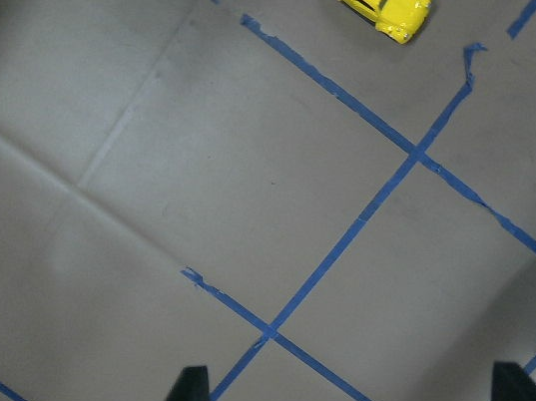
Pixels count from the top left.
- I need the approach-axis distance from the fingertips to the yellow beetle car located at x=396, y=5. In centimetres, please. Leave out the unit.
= 26.1
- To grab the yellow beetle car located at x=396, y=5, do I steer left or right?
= right
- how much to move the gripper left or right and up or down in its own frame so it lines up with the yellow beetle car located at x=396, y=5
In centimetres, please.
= right: 5.9, up: 21.1
